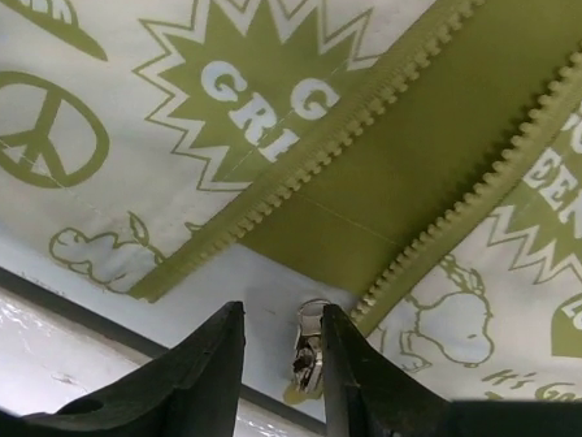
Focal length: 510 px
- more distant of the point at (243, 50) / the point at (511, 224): The point at (511, 224)
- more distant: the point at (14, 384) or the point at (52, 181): The point at (14, 384)
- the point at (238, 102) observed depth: 11.9 centimeters
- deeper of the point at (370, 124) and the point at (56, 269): The point at (56, 269)
